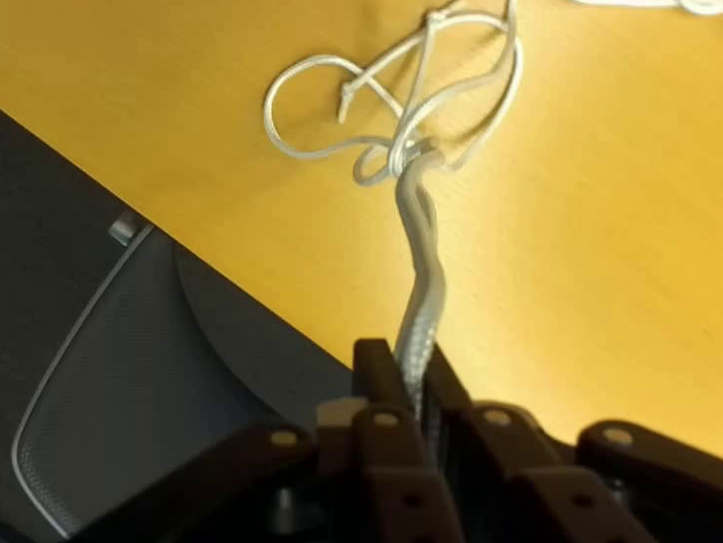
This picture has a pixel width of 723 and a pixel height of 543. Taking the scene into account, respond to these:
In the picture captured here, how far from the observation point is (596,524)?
0.096 meters

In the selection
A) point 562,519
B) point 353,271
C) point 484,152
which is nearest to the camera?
point 562,519

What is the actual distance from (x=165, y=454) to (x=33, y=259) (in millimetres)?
1376

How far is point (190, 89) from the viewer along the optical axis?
1.832 ft

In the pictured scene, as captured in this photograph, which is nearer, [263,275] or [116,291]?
[116,291]

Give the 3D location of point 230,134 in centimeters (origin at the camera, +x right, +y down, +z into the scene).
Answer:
(-10.4, -10.8, 57.2)

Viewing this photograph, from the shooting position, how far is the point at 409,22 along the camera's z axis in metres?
0.536

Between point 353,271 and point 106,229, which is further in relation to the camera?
point 106,229

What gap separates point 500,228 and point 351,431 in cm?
48.6

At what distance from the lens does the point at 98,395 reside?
21.07 inches

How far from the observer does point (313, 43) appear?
54.3cm

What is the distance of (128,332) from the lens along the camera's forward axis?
57.6 centimetres

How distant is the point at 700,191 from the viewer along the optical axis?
0.578 meters

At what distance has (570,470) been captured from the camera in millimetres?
109

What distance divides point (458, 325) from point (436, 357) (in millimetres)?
477

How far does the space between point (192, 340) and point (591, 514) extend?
616mm

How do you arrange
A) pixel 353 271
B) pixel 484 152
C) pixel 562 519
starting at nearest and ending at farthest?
pixel 562 519, pixel 484 152, pixel 353 271

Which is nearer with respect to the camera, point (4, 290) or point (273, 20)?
point (273, 20)

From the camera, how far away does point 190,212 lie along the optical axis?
1.967 feet

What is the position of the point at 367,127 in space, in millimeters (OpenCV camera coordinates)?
(4, -110, 567)

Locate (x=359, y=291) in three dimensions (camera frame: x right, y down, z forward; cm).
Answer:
(-0.3, 1.8, 62.5)

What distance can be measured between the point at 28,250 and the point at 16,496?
2.736 feet

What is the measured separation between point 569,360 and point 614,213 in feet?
0.435
